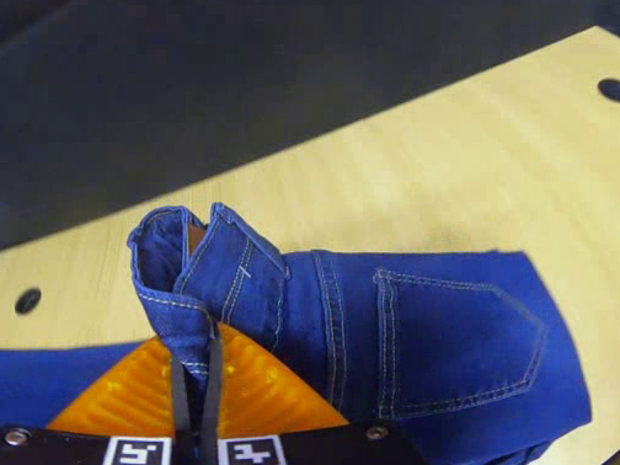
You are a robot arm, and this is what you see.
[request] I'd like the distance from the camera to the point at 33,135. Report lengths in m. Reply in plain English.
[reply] The depth is 0.358 m.
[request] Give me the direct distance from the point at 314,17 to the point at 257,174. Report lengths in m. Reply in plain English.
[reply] Roughly 0.195 m.
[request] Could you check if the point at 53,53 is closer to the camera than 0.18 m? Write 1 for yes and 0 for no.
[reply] 0
